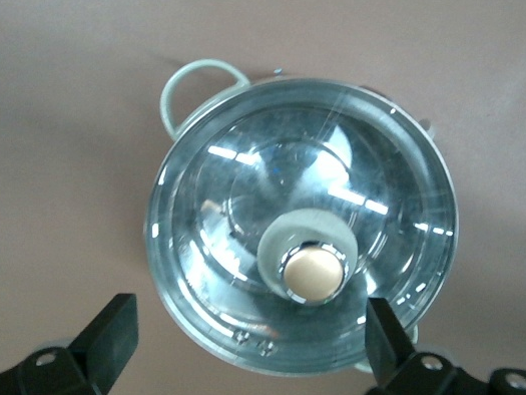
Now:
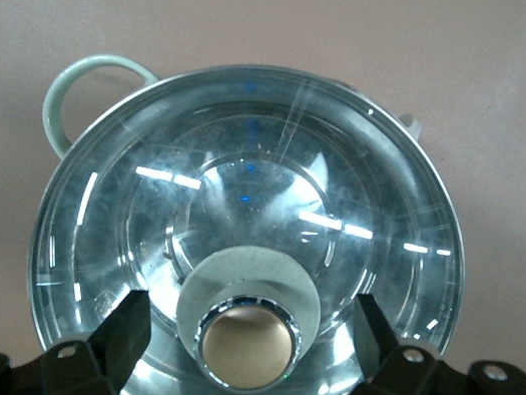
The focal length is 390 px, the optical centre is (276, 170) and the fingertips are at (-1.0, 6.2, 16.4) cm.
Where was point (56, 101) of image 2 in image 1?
[170, 95]
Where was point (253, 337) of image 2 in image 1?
[317, 267]
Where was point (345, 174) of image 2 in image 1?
[368, 159]
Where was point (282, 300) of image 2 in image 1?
[335, 245]
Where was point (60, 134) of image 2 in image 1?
[171, 120]
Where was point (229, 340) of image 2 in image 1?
[301, 268]
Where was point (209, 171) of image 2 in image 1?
[263, 151]
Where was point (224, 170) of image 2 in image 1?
[274, 150]
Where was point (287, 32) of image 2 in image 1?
[329, 39]
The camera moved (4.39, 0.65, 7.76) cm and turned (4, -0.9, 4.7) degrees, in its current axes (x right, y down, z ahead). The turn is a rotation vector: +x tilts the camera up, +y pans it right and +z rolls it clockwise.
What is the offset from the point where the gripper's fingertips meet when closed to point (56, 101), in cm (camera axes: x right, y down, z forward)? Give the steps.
Match in image 1: (170, 95)
Lens distortion: small
Corrected for the turn = (170, 95) rotated by (-4, 0.9, -4.7) degrees = (173, 132)
Shift in x = 173 - 56 = 117 px
Pixels from centre = 173 - 276 = -103 px
Depth = (focal length * move right - pixels from centre * move ahead) / shift = (390 * 4.39 - (-103) * 7.76) / 117 = (1712.1 - (-799.28)) / 117 = 2511.38 / 117 = 21.5 cm
Right of the camera ~ -12.3 cm
Down from the camera ~ -3.8 cm
From the fingertips = (right, down, depth) - fingertips = (-12.3, -3.8, 21.5) - (-1.0, 6.2, 16.4) = (-11.3, -10.0, 5.1) cm
Between the fingers? no
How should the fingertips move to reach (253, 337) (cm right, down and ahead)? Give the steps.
Match in image 1: (317, 267)
Lens distortion: small
Corrected for the turn = (317, 267) rotated by (-4, 0.9, -4.7) degrees = (333, 293)
Shift in x = 333 - 253 = 80 px
Pixels from centre = 333 - 276 = 57 px
Depth = (focal length * move right - pixels from centre * move ahead) / shift = (390 * 4.39 - 57 * 7.76) / 80 = (1712.1 - 442.32) / 80 = 1269.78 / 80 = 15.9 cm
Right of the camera = (x - centre x) * depth / focal length = (253 - 276) * 15.9 / 390 = -0.9 cm
Down from the camera = (y - centre y) * depth / focal length = (337 - 170) * 15.9 / 390 = 6.8 cm
From the fingertips = (right, down, depth) - fingertips = (-0.9, 6.8, 15.9) - (-1.0, 6.2, 16.4) = (0.1, 0.6, -0.5) cm
Between the fingers? yes
